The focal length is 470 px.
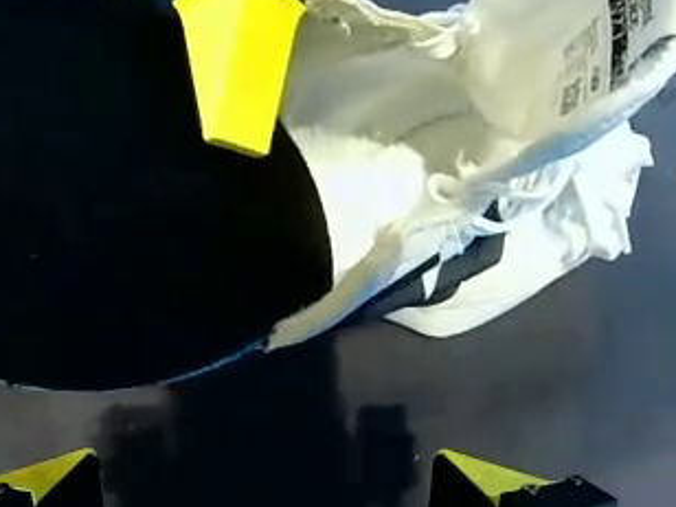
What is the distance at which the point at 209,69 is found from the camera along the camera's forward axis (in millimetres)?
84

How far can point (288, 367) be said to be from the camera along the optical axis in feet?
0.62

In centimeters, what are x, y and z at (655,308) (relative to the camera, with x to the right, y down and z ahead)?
(19.6, 2.9, 23.4)

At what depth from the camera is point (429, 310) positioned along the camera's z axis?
18.5 cm

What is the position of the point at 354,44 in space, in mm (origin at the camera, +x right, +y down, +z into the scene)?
(6, -59, 123)

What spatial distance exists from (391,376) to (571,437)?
10.6cm

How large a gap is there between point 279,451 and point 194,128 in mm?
140

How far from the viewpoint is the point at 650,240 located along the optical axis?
247 mm

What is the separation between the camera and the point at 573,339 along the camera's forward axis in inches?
8.57

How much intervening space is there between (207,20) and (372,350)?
150 mm

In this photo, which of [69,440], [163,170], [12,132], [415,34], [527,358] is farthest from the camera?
[527,358]

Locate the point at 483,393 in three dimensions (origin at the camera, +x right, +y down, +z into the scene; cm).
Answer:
(6.9, 6.3, 20.1)

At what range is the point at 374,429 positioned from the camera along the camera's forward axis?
188 mm

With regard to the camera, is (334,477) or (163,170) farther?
(334,477)

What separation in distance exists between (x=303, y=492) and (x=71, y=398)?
0.11 m

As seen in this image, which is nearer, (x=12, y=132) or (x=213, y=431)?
(x=12, y=132)

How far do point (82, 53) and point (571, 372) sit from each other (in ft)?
0.79

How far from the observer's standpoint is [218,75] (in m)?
0.08

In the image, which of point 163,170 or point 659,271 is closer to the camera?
point 163,170

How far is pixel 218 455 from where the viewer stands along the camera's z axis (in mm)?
174

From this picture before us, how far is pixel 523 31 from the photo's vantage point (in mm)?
109

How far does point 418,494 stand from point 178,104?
180 millimetres

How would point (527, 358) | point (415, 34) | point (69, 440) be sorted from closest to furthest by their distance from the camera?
point (415, 34) → point (69, 440) → point (527, 358)
